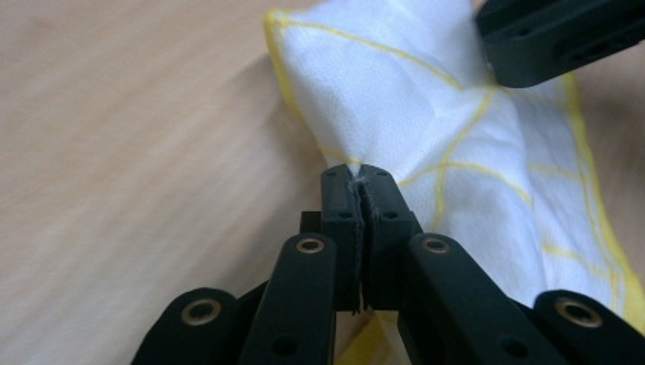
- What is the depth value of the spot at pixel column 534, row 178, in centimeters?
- 15.2 cm
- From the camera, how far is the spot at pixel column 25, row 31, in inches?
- 6.1 in
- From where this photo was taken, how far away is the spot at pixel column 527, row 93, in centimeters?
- 17.7 cm
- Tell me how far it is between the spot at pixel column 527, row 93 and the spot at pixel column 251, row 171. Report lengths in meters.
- 0.152 m
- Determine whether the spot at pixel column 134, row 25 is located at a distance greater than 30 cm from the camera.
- No
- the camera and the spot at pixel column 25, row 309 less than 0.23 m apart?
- Yes
